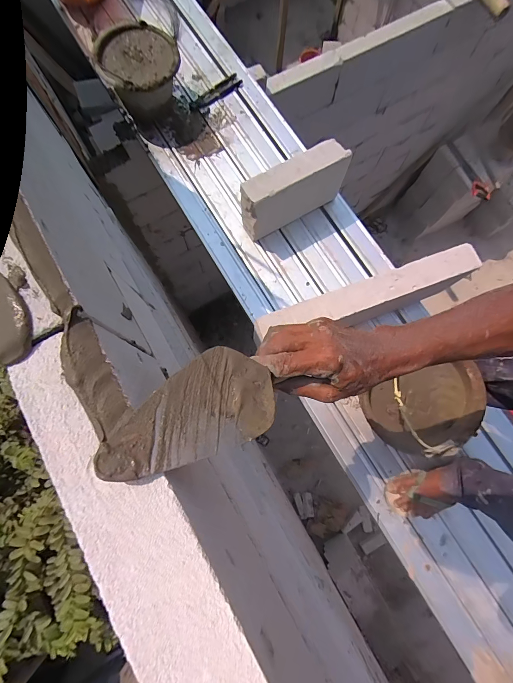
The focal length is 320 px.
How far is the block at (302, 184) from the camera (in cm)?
96.9
